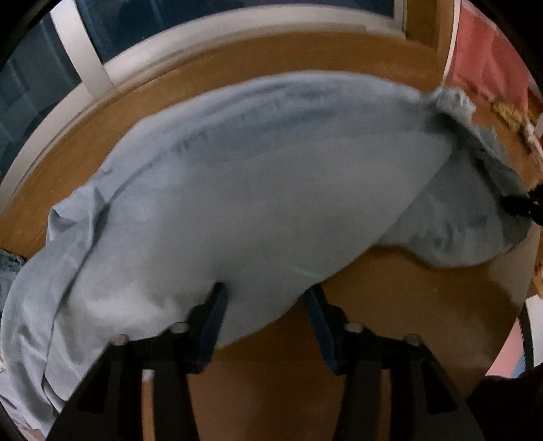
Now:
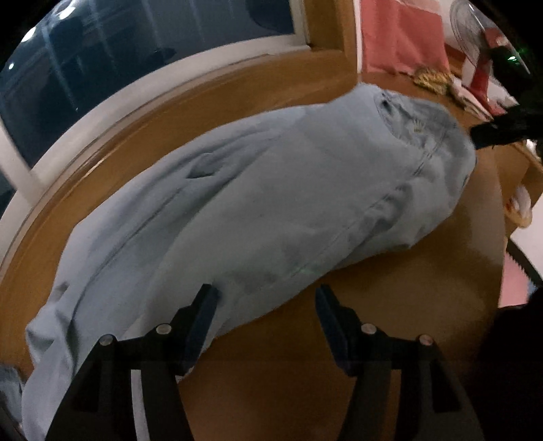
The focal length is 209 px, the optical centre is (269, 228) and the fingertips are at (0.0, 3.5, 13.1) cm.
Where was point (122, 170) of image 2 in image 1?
[194, 83]
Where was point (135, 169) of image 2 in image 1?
[208, 85]
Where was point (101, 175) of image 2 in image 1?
[172, 84]
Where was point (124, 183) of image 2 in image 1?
[194, 95]
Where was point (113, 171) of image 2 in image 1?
[185, 82]
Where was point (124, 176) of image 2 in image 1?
[195, 89]
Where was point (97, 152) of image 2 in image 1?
[171, 63]
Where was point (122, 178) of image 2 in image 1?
[193, 91]
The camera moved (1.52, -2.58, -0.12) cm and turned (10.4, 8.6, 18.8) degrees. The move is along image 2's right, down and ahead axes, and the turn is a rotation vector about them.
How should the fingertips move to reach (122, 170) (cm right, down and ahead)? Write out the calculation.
In image 1: (194, 83)
Lens distortion: too large to triangulate
Depth by eye ≈ 20.5 cm
Right of the camera ≈ -18.4 cm
Down from the camera ≈ -7.2 cm
From the fingertips = (right, down, depth) - fingertips = (-18.4, -7.2, 20.5) - (0.0, 3.5, 13.1) = (-18.4, -10.7, 7.4) cm
If I closed now, would that point be between the fingertips? no
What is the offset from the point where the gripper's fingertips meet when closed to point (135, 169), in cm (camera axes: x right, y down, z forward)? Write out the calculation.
In image 1: (208, 85)
Lens distortion: too large to triangulate
Depth by eye ≈ 21.7 cm
Right of the camera ≈ -16.9 cm
Down from the camera ≈ -7.5 cm
From the fingertips = (right, down, depth) - fingertips = (-16.9, -7.5, 21.7) - (0.0, 3.5, 13.1) = (-16.9, -11.0, 8.6) cm
If I closed now, would that point be between the fingertips? no
